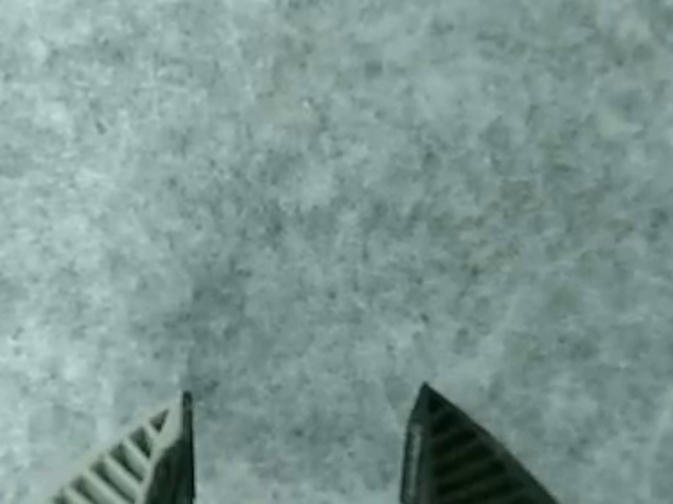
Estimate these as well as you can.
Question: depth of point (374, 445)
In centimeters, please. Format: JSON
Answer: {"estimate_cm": 12.8}

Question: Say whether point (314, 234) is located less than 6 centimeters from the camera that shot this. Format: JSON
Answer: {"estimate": false}

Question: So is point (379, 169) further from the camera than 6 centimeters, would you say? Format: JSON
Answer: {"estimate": true}

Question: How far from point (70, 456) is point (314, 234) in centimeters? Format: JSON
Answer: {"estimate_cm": 5.2}

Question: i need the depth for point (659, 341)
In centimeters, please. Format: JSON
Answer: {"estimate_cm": 13.1}

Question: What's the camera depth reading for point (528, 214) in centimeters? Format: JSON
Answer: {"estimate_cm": 12.8}

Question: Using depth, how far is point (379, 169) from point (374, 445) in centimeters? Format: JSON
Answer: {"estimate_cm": 4.4}

